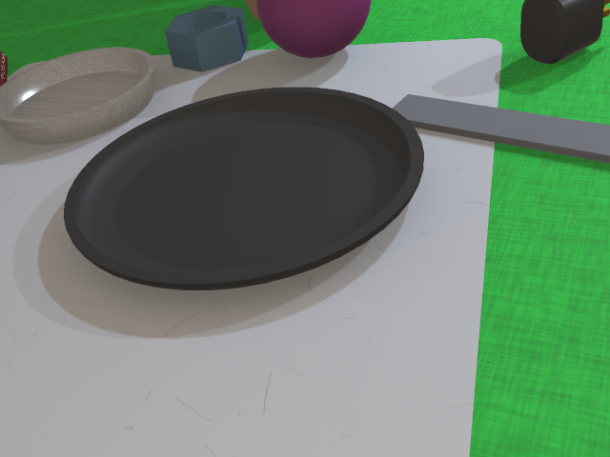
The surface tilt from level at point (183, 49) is 90 deg.
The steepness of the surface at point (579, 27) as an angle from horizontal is 90 deg.
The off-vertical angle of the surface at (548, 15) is 0 deg.
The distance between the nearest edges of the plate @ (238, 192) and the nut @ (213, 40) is 59 mm.
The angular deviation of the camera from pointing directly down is 55 deg.
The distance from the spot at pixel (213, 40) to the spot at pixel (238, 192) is 133 mm.
